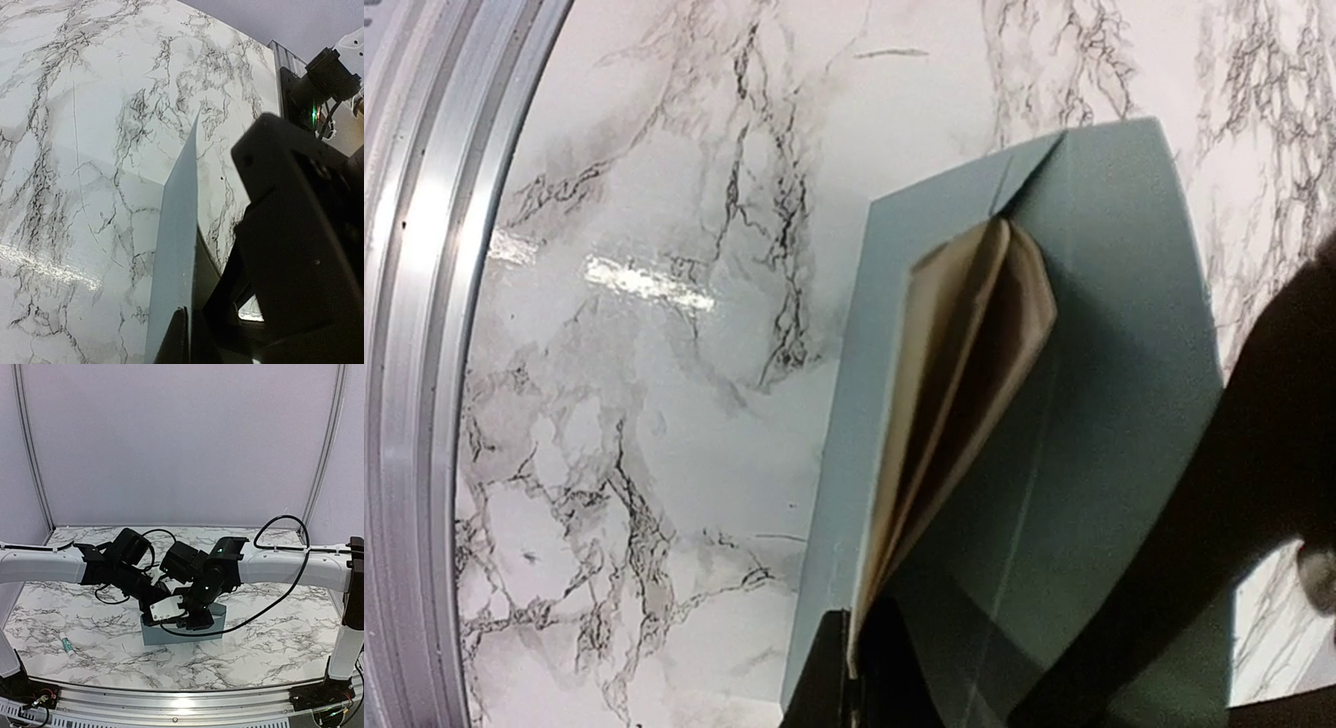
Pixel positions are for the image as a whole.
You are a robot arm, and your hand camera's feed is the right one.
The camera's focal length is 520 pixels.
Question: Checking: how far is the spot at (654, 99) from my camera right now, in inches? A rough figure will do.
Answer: 6 inches

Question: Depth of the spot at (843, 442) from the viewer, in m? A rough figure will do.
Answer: 0.18 metres

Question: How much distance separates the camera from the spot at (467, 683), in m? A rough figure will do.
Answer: 0.18 metres

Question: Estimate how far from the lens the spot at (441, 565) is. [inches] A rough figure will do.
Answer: 7 inches

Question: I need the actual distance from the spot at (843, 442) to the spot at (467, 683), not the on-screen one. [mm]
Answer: 227 millimetres

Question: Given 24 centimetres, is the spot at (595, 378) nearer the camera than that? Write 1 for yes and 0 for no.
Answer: 1

